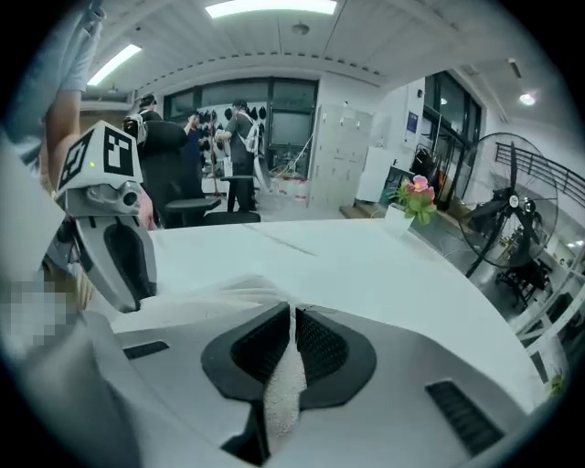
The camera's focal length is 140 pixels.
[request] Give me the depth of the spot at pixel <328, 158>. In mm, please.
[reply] about 2109 millimeters
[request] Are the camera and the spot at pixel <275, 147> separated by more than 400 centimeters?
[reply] no
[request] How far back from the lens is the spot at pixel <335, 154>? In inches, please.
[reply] about 81.2 inches
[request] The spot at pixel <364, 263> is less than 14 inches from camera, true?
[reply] yes
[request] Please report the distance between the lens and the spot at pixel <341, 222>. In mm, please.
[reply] about 339 millimeters
